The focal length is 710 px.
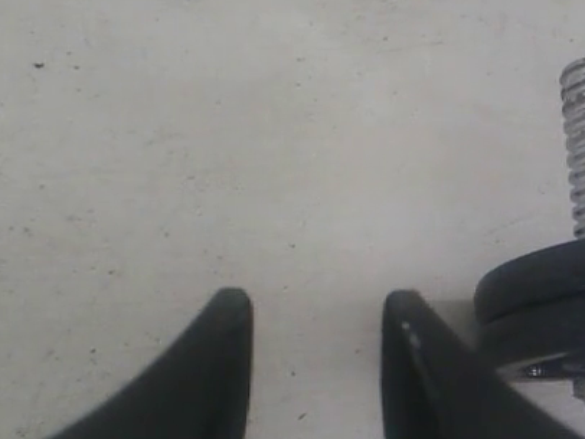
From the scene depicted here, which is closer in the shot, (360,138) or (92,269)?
(92,269)

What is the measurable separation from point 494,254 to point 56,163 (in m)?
0.164

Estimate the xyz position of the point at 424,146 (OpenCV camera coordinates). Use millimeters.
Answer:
(52, -29, 275)

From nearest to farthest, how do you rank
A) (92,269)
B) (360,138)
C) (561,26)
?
(92,269)
(360,138)
(561,26)

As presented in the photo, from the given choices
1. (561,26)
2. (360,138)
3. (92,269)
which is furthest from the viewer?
(561,26)

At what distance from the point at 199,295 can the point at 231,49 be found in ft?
0.287

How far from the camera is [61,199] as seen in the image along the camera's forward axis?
0.215 m

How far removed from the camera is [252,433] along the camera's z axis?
0.222 metres

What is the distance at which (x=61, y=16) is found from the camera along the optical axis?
0.745 feet

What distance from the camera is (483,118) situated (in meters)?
0.291

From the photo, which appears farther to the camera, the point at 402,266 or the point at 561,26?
the point at 561,26

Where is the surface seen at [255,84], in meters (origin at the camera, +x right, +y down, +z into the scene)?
(-0.013, -0.048, 0.250)

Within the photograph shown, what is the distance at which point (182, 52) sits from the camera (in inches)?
9.51

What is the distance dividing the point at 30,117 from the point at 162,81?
43mm

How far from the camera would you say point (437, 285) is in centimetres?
26.3

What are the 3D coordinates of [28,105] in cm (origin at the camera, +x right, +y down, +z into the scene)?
(-7.9, -3.4, 21.7)

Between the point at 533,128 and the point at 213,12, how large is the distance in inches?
5.75

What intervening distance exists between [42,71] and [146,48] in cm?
3.4

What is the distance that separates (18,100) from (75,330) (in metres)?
0.070

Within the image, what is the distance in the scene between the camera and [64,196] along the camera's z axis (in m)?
0.215

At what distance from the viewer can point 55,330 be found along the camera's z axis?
0.679 feet

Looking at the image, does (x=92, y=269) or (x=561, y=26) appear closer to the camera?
(x=92, y=269)

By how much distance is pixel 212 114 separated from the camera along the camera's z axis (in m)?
0.241
